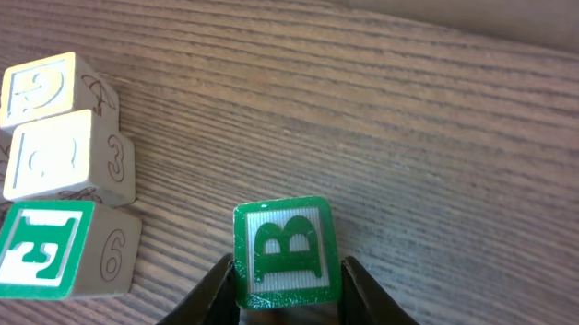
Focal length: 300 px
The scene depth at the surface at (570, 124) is 12.6 centimeters.
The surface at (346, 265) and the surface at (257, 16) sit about 14.1 centimeters from each other.
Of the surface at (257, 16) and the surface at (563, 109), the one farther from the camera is the surface at (257, 16).
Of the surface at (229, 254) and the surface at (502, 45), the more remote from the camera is the surface at (502, 45).
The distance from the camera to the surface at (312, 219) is 8.8 centimeters.
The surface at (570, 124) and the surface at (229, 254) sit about 14.9 centimeters from each other.
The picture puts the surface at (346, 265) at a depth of 8.6 centimeters.
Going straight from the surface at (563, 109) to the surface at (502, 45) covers 4.1 centimeters.
